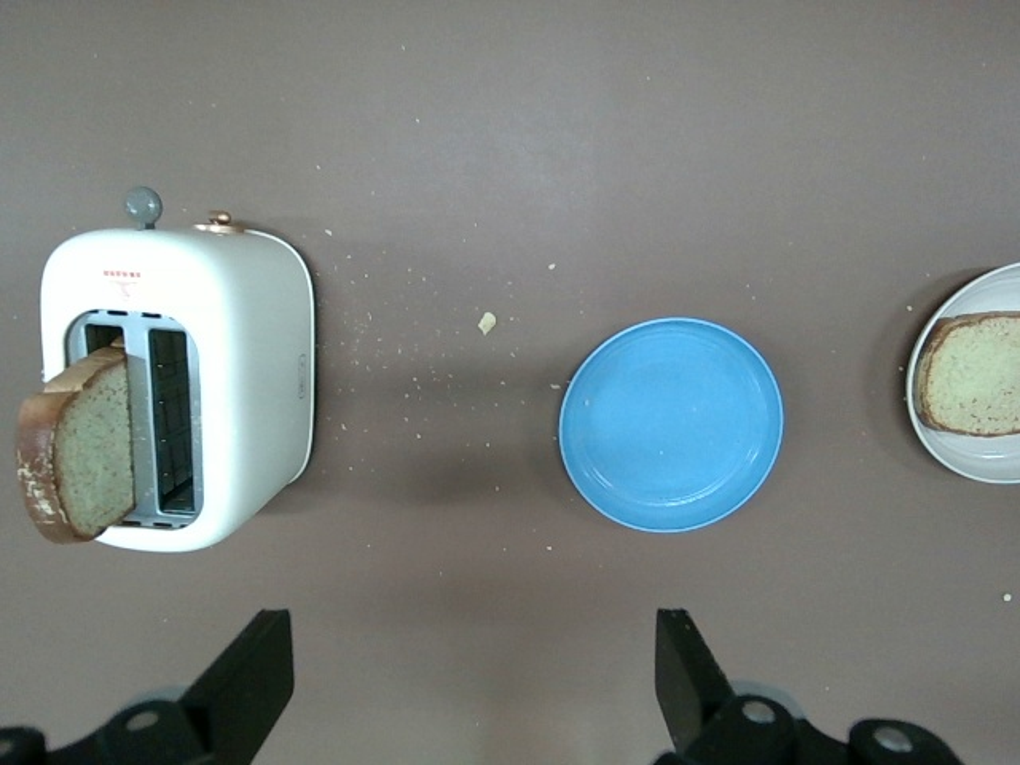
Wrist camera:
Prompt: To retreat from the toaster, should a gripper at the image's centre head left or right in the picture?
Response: right

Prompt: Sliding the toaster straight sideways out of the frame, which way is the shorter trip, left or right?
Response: left

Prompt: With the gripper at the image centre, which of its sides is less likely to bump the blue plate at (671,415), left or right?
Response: left

